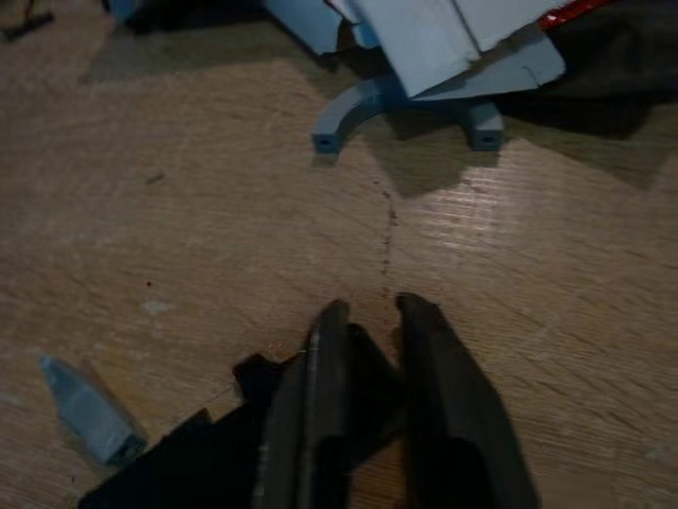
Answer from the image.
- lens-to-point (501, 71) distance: 0.125 m
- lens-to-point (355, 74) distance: 0.163 m
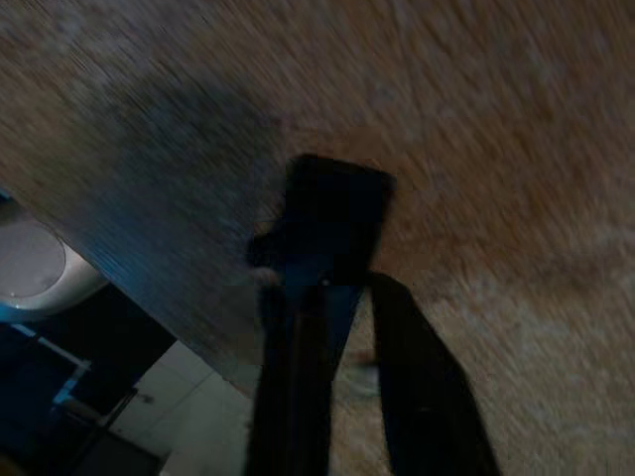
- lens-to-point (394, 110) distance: 0.112 m
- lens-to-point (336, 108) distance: 0.115 m
